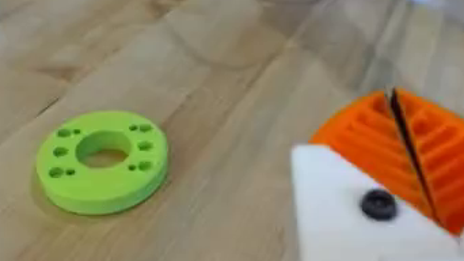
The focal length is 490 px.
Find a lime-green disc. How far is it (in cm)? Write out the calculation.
Location: (87, 189)
Endpoints: (37, 163), (166, 163)
Apparent size = 166 - 37 = 129 px
Real size ~ 8.7 cm
Distance from the camera = focal length * real size / apparent size = 490 * 8.7 / 129 = 33.0 cm
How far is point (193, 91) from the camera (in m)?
0.45
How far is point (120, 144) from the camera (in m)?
0.37
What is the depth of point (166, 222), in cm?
33.3
